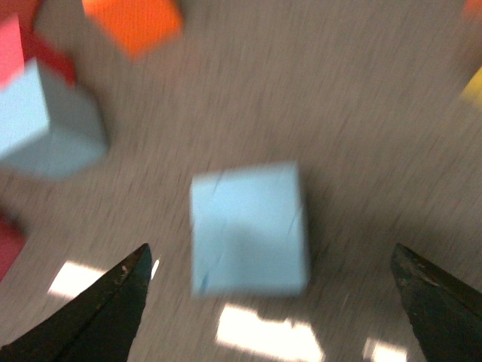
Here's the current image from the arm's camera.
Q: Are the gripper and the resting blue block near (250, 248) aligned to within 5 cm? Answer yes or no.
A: yes
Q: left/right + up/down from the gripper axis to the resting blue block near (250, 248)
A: left 0.4 cm; down 2.0 cm
